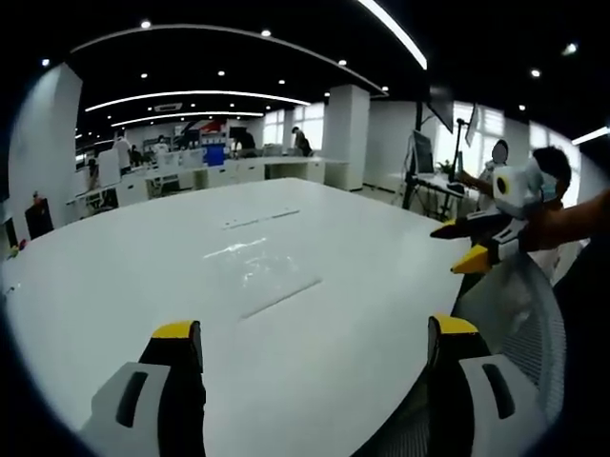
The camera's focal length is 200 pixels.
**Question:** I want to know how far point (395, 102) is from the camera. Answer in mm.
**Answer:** 4119 millimeters.

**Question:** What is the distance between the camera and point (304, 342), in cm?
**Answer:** 24.3 centimeters.

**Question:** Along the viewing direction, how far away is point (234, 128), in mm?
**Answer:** 4387 millimeters.

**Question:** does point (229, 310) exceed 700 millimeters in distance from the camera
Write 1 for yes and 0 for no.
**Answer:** 0

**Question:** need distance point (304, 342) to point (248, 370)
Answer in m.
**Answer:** 0.086 meters.

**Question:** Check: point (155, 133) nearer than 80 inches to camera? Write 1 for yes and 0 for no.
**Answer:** 0

